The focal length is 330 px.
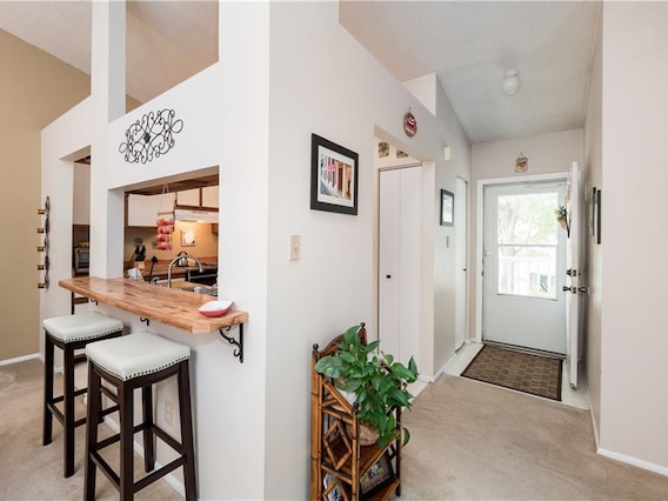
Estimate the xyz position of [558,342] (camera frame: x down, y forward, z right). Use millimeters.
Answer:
(1078, 4012, 2606)

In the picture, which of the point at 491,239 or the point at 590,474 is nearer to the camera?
the point at 590,474

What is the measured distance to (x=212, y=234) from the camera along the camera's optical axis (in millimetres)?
5430

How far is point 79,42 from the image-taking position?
3.30 m

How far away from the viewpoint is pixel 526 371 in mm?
3512

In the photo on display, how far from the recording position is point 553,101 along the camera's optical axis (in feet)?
11.0

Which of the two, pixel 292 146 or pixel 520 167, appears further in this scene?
pixel 520 167

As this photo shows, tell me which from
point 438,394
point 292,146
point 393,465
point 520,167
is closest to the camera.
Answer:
point 292,146

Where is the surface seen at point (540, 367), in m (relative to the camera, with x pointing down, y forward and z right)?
(1.23, 3.62, 2.17)

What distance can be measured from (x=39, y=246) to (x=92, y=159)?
5.60 feet

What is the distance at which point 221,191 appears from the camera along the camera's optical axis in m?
1.54

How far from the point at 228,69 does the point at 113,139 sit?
1.32 metres

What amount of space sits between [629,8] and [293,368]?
2697 mm

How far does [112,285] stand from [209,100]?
1382 millimetres

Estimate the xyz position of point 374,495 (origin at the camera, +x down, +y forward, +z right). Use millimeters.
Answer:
(1160, 1590, 189)

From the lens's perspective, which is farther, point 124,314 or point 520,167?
point 520,167

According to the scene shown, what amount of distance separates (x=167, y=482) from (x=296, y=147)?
6.22 ft

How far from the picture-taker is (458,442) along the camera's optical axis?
2212mm

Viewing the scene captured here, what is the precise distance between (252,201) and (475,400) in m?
2.52

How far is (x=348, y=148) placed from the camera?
184 centimetres

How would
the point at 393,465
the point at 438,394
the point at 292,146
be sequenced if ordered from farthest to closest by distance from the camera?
the point at 438,394 → the point at 393,465 → the point at 292,146

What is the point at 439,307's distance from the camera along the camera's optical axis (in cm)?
322

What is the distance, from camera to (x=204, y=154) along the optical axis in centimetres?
163
